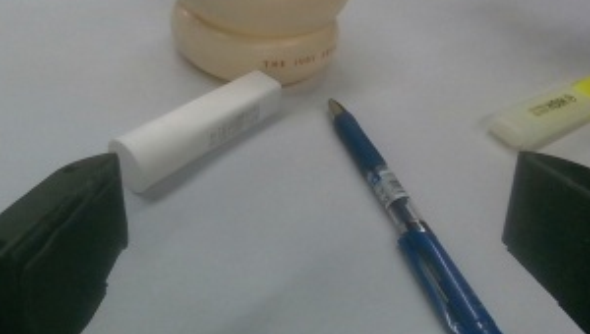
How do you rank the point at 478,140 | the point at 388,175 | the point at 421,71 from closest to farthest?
the point at 388,175 → the point at 478,140 → the point at 421,71

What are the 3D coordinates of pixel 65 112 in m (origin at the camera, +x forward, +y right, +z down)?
(0.206, -0.115, -0.027)

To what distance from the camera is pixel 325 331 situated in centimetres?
15.3

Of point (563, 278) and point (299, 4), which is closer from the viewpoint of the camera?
point (563, 278)

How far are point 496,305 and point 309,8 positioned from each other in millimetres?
158

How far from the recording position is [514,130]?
23.8 cm

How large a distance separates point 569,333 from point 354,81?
0.544 ft

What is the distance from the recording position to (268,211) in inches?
7.28

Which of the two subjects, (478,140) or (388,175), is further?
(478,140)

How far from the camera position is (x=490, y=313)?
16.9cm

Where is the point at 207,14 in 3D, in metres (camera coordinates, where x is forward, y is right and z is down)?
(0.217, -0.046, -0.080)

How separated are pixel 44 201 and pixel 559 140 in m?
0.275

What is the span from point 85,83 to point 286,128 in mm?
112

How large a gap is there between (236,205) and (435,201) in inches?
3.70

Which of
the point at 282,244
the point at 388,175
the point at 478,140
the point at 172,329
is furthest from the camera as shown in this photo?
the point at 478,140

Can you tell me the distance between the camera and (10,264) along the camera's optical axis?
0.183 ft

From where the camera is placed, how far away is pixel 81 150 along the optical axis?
0.191 m

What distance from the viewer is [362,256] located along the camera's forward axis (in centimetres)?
17.7

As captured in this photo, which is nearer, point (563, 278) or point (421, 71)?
point (563, 278)

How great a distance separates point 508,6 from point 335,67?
231mm

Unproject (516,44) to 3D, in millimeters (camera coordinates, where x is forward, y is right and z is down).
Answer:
(345, 177, -99)

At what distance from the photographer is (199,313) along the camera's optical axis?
0.149 metres

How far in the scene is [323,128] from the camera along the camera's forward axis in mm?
230
